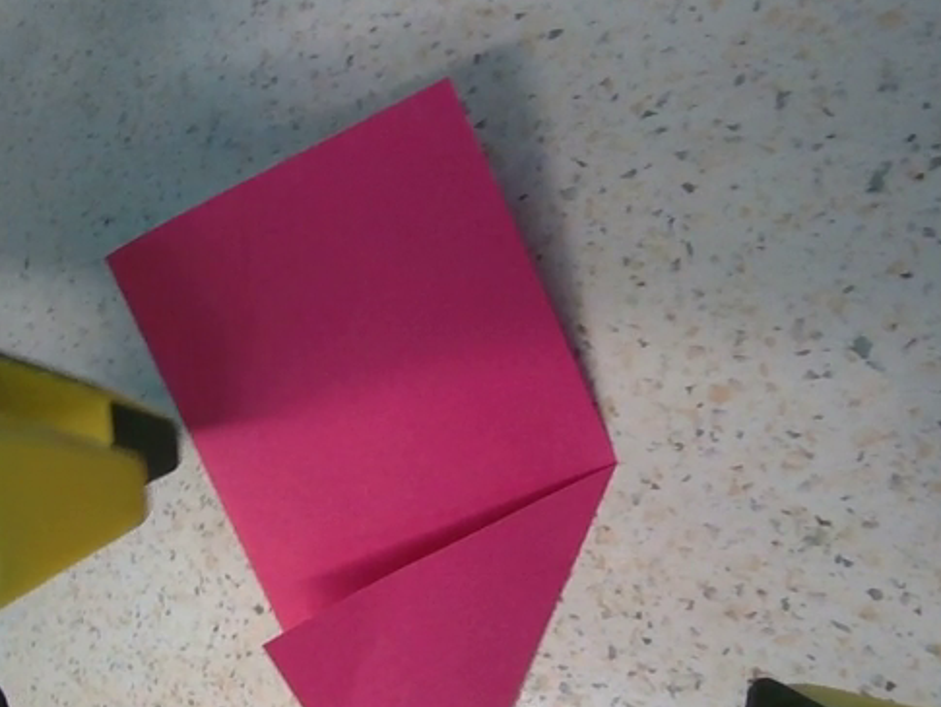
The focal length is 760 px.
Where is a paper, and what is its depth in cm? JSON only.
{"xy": [385, 472], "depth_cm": 18.9}
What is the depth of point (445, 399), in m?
0.18
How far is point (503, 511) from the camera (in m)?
0.18
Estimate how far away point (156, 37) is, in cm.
27.6
